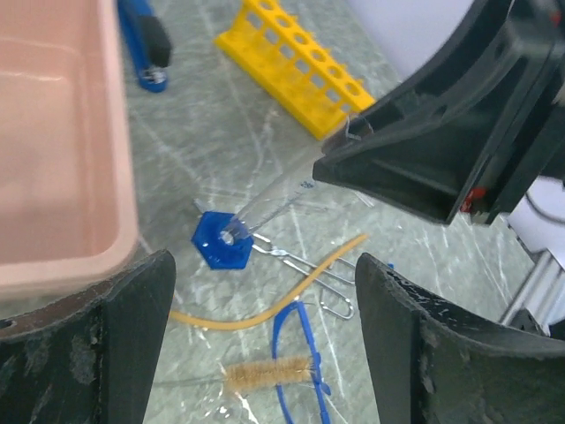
(1) The point at 228,388 is how far from the camera?
Solution: 367 mm.
(2) I need to know which is nearer the camera, the point at 67,39 or the yellow rack at pixel 295,75.
Solution: The point at 67,39.
(3) Estimate how far from the lens the point at 342,362 is.
Solution: 438 mm.
(4) Given the point at 244,204 and the point at 437,265, return the one farther from the camera.
Solution: The point at 437,265.
